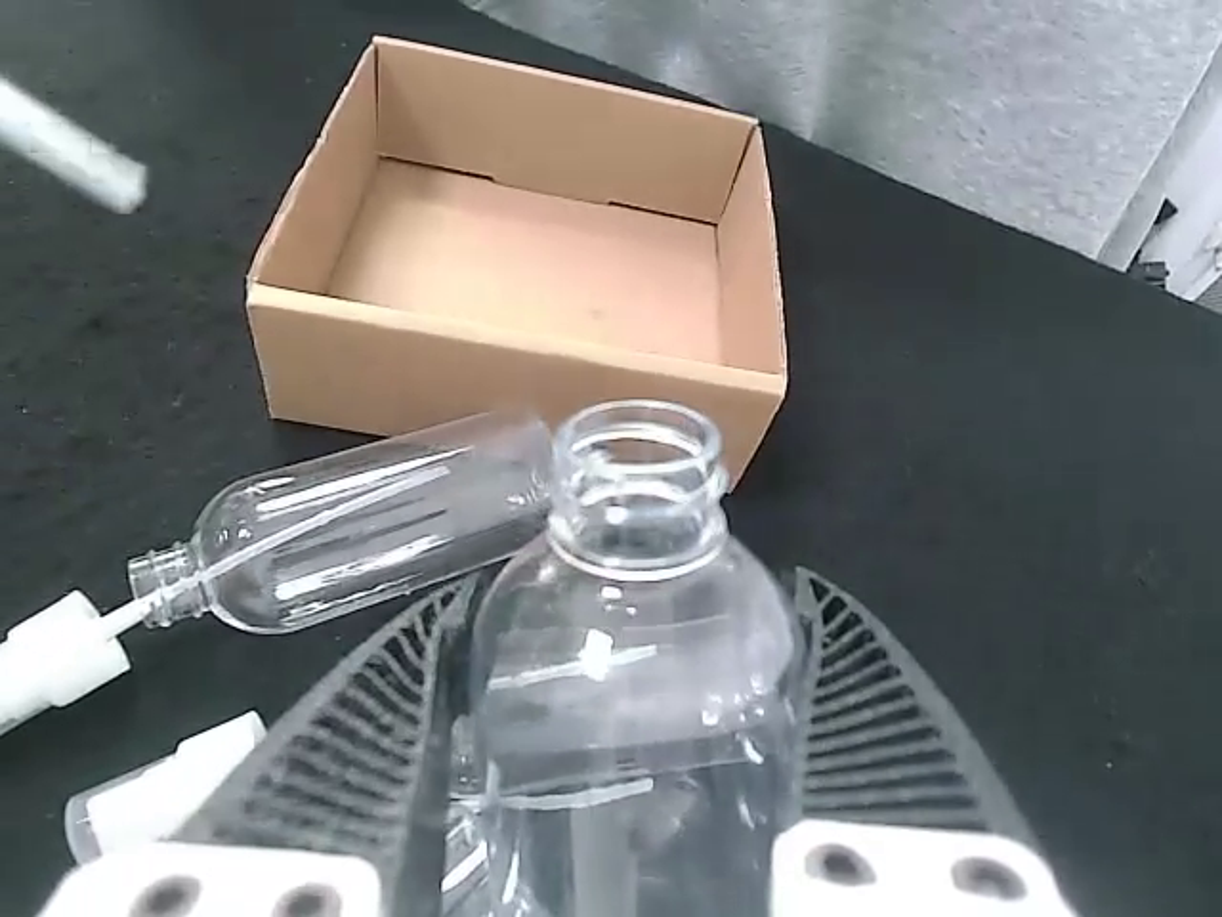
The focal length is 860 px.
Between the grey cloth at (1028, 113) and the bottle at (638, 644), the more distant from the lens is the grey cloth.
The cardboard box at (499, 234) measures 0.153 metres across.
